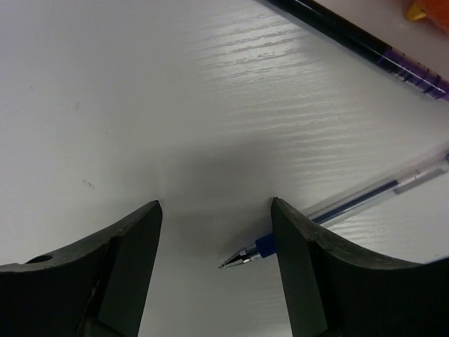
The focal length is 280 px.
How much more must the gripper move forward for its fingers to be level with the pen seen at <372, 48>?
About 4.2 centimetres
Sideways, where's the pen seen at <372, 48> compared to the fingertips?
Right by 7.3 centimetres
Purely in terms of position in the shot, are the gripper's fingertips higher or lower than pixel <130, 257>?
Higher
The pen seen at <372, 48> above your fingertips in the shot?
Yes
